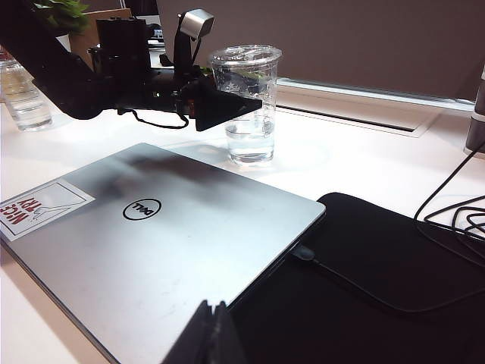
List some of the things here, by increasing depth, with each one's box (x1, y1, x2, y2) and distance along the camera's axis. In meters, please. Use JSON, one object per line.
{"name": "black mat", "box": [230, 193, 485, 364], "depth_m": 0.255}
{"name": "black cable", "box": [290, 244, 485, 314], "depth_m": 0.302}
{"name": "silver laptop", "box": [0, 144, 325, 364], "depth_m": 0.324}

